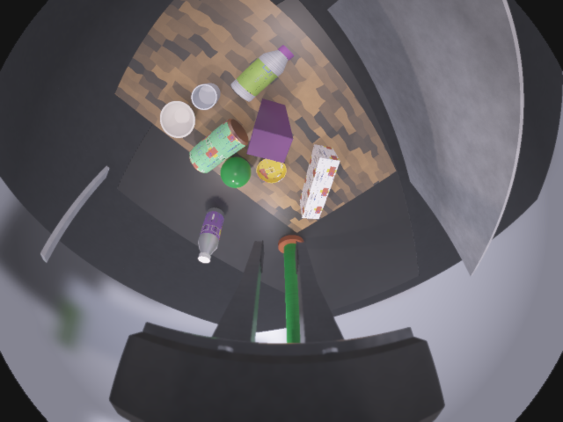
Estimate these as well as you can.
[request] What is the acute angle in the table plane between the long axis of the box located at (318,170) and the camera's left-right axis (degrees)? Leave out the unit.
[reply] 82
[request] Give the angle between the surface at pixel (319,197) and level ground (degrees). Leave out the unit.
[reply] 0
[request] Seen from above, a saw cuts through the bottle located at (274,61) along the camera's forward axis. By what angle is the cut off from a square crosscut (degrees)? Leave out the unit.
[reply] 42
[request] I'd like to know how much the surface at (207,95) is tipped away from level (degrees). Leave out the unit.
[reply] 0
